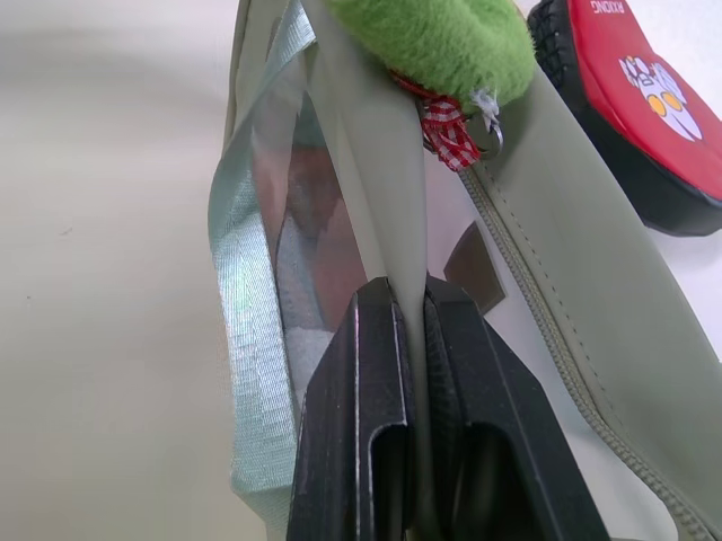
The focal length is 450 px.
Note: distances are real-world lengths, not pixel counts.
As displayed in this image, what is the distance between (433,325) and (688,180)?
36.1 centimetres

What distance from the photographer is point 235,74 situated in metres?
0.195

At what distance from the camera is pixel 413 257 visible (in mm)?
82

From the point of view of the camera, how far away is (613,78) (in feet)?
1.118

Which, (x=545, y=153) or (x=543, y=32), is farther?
(x=543, y=32)

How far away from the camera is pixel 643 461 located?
88 millimetres

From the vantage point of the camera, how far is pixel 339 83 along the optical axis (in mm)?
96

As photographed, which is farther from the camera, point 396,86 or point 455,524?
point 396,86

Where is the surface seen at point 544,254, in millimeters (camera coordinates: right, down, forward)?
(42, -3, 98)

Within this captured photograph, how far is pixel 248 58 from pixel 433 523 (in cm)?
17.6

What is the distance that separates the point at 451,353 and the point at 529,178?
5.5 cm

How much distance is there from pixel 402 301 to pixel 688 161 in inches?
13.91

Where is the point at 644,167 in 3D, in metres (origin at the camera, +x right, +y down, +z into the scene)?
(0.215, -0.076, 0.329)

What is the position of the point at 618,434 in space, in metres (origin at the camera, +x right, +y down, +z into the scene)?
(0.054, 0.034, 0.090)

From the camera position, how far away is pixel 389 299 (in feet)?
0.251

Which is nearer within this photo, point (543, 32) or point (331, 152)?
point (331, 152)

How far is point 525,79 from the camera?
9.6cm

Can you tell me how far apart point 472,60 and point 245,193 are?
0.089 metres

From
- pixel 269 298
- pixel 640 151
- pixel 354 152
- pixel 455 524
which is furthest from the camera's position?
pixel 640 151

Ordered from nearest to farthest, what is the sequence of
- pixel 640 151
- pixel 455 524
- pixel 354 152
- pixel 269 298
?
pixel 455 524 → pixel 354 152 → pixel 269 298 → pixel 640 151

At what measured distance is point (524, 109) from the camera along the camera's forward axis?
0.106 metres

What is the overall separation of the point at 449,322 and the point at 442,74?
0.050 m

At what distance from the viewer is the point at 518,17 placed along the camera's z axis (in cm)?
9.6
